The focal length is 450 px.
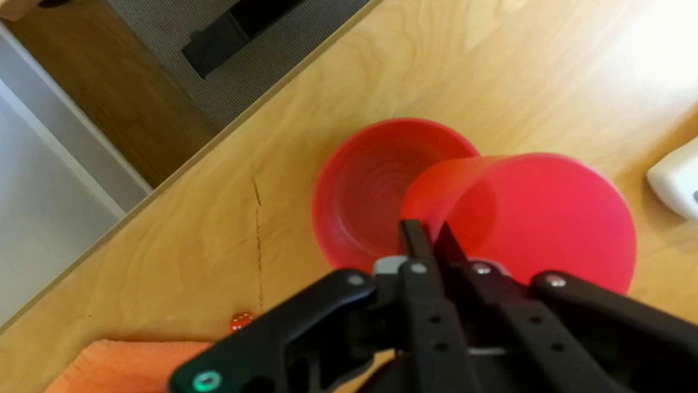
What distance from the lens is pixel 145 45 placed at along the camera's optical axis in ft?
3.483

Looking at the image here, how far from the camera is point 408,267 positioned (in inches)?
5.01

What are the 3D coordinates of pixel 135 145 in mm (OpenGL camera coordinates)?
(-526, 127, -1093)

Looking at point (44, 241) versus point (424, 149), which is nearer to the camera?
point (424, 149)

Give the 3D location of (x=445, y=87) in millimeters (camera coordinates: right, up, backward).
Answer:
(70, 79, -324)

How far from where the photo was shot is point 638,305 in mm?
111

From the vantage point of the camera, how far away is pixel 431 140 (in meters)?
0.298

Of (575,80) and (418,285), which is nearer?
(418,285)

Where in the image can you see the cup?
[556, 216]

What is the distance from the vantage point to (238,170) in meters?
0.327

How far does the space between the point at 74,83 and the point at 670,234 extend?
119.9cm

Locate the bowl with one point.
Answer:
(357, 191)

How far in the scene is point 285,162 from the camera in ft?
1.075

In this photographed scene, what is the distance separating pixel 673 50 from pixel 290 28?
86.9 centimetres

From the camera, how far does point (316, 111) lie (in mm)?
322

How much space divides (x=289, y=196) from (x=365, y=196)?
0.186 ft

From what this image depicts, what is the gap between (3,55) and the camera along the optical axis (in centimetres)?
96.2

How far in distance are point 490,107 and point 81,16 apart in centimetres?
108.5

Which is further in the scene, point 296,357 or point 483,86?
point 483,86
